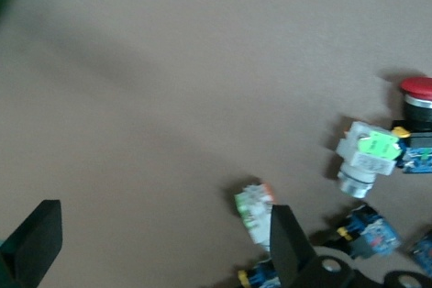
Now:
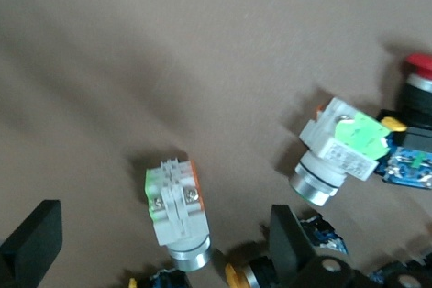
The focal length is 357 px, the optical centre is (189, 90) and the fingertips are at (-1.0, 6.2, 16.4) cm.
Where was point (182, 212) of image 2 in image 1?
[266, 220]
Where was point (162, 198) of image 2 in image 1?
[251, 212]
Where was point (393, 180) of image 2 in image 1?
[411, 170]
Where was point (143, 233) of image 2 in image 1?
[241, 237]
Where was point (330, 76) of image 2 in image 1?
[348, 106]
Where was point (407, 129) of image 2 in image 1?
[411, 135]
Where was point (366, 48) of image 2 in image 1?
[370, 81]
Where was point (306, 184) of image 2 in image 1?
[348, 185]
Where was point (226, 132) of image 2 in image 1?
[284, 158]
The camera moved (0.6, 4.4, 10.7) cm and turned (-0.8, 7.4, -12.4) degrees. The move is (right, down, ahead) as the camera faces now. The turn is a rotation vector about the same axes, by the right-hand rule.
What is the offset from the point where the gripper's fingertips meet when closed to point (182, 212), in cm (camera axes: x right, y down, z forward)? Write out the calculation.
In image 1: (266, 220)
Lens distortion: small
Without the rotation = (266, 220) rotated by (0.8, -7.4, 12.4) degrees = (191, 221)
Shift in x = 191 - 182 = 9 px, too small to triangulate
Estimated depth ~ 19.6 cm
Right of the camera = (x - centre x) * depth / focal length = (182 - 189) * 19.6 / 357 = -0.4 cm
Down from the camera = (y - centre y) * depth / focal length = (212 - 90) * 19.6 / 357 = 6.7 cm
Offset = (right, down, depth) - fingertips = (-0.4, 6.7, 19.6) - (-1.0, 6.2, 16.4) = (0.6, 0.5, 3.2) cm
Would the fingertips close on that exact spot? no
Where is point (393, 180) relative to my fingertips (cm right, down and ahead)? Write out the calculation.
In image 1: (411, 170)
Lens distortion: small
Without the rotation = (411, 170) rotated by (0.8, -7.4, 12.4) degrees = (331, 198)
Shift in x = 331 - 393 = -62 px
Pixels from centre = 331 - 189 = 142 px
Depth = (focal length * move right - pixels from centre * move ahead) / shift = (357 * 0.6 - 142 * 10.7) / (-62) = (214.2 - 1519.4) / (-62) = -1305.2 / (-62) = 21.1 cm
Right of the camera ~ 12.2 cm
Down from the camera ~ 5.4 cm
Offset = (right, down, depth) - fingertips = (12.2, 5.4, 21.1) - (-1.0, 6.2, 16.4) = (13.2, -0.8, 4.7) cm
Would the fingertips close on that exact spot? no
